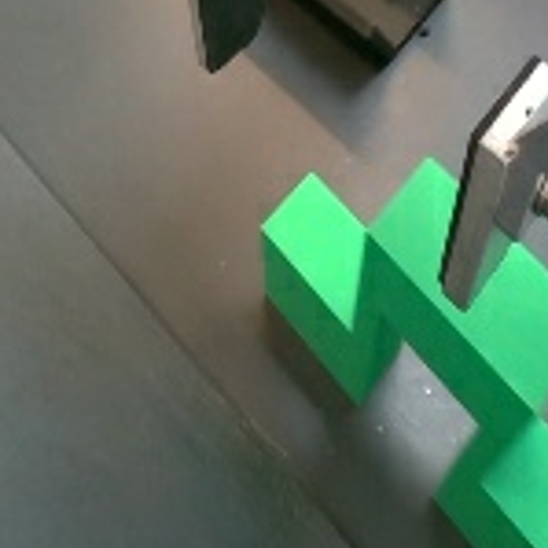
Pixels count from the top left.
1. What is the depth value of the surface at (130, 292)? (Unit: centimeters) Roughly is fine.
It's roughly 27 centimeters from the lens.
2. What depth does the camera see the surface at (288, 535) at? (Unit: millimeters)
211 millimeters, roughly.
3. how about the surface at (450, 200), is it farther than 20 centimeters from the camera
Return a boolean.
False
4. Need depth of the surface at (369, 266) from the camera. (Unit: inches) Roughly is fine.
The camera is 7 inches from the surface at (369, 266).
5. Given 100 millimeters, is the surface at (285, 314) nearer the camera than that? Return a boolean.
False
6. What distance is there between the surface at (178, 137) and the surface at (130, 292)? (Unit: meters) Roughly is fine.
Around 0.08 meters.
